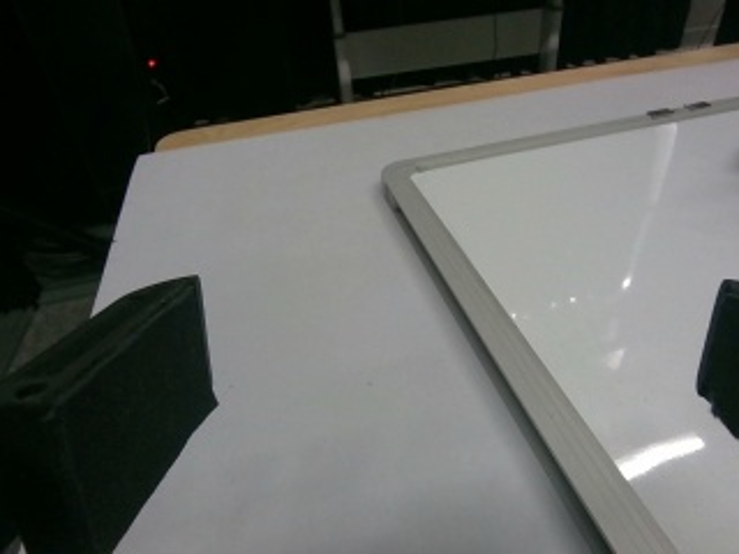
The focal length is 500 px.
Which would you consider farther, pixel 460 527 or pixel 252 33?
pixel 252 33

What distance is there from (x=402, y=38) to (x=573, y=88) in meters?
1.36

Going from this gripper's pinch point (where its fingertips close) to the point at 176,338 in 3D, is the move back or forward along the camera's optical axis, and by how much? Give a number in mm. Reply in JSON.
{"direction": "back", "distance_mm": 33}

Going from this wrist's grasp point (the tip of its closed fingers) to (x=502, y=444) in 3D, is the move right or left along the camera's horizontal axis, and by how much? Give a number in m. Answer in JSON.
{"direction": "right", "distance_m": 0.030}

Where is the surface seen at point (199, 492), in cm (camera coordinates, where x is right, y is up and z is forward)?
(-5.9, -7.6, 18.0)

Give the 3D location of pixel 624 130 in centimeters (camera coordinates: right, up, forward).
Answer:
(18.1, 10.4, 34.1)

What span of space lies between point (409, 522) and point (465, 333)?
8.8cm

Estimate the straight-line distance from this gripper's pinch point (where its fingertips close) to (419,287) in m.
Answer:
0.14

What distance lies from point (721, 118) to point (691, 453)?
0.29 m

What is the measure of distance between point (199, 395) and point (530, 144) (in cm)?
30.8

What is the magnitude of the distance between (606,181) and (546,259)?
90 mm

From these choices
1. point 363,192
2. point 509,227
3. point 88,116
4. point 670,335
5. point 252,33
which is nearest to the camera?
point 670,335

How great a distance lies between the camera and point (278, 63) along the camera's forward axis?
1.69m

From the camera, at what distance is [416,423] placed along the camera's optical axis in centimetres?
19.1

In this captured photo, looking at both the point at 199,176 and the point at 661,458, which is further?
the point at 199,176

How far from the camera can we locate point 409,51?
1.68 metres

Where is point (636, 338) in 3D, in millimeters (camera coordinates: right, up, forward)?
(110, -25, 199)

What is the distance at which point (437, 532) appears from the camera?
0.16 metres

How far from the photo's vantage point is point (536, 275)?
0.23 metres

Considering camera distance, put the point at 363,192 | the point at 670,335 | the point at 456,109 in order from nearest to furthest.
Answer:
the point at 670,335 → the point at 363,192 → the point at 456,109

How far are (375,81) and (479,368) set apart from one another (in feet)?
5.55

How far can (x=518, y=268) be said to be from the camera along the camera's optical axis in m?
0.24

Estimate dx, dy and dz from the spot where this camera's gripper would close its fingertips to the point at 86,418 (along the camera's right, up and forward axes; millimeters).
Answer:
(-51, -9, -51)

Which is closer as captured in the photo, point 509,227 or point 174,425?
point 174,425

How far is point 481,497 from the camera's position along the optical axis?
0.541ft

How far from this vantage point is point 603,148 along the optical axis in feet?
1.06

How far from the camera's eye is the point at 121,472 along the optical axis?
0.07 m
